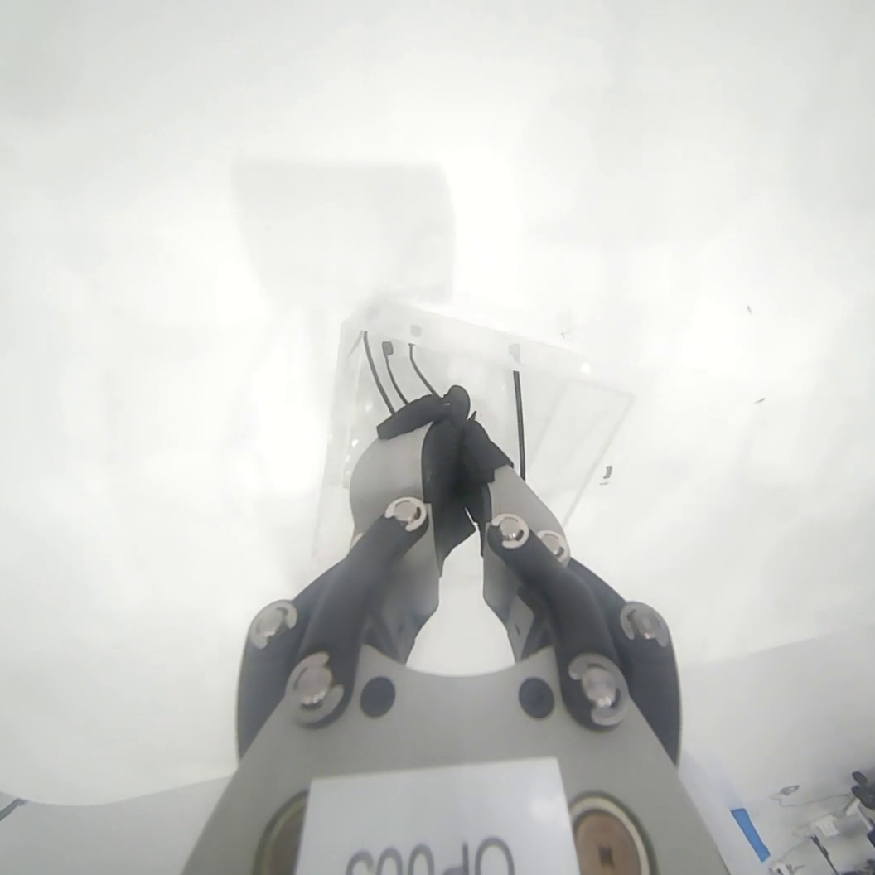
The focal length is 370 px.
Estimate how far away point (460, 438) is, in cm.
12.7
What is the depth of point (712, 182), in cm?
13.0
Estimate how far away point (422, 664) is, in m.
0.25
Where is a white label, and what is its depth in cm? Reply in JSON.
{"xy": [492, 819], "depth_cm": 4.7}
